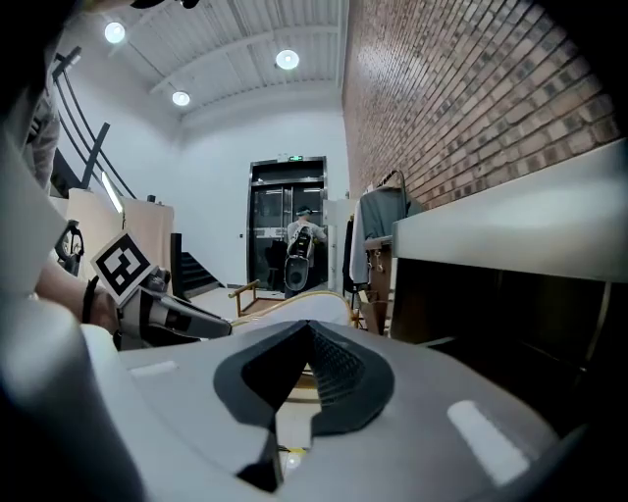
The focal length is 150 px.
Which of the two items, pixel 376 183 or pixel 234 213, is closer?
pixel 376 183

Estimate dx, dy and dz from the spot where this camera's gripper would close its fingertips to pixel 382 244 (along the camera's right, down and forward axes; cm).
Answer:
(20.5, -6.7, 27.8)

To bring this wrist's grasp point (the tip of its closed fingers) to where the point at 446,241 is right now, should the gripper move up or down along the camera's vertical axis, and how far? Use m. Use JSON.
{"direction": "up", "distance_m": 0.064}

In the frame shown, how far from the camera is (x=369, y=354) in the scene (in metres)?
0.062

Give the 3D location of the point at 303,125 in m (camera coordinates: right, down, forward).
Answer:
(-0.172, -3.263, 3.234)

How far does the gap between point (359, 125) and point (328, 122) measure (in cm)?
184.8

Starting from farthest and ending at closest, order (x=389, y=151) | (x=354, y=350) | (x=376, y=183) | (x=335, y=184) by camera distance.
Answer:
(x=335, y=184)
(x=376, y=183)
(x=389, y=151)
(x=354, y=350)

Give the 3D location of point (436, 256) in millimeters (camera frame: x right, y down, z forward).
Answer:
(181, 10, 175)

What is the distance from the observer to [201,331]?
149 millimetres

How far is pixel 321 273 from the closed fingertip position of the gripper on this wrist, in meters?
3.273

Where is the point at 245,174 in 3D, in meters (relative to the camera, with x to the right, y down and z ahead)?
(-1.615, -1.902, 3.314)

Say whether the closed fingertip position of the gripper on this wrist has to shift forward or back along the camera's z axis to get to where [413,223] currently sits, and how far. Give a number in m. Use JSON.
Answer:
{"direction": "forward", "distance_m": 0.125}

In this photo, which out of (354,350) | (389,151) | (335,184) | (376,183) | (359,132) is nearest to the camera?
(354,350)

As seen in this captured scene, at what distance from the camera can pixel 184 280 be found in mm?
2533

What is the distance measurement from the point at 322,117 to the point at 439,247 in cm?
470.3

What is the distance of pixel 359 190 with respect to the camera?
7.945 feet

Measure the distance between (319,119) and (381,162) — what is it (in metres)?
3.149

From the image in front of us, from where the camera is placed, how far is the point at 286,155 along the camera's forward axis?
3268mm

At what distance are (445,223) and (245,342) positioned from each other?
0.813 feet

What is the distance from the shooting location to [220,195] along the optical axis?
3.333 meters

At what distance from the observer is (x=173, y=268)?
2.110 m

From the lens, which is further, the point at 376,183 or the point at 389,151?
the point at 376,183

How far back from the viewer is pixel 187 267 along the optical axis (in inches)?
114.56

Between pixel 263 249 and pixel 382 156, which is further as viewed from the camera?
pixel 263 249

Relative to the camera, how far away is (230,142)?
3.291 m

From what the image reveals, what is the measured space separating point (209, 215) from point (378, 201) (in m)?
3.970

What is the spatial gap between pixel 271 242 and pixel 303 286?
181.9cm
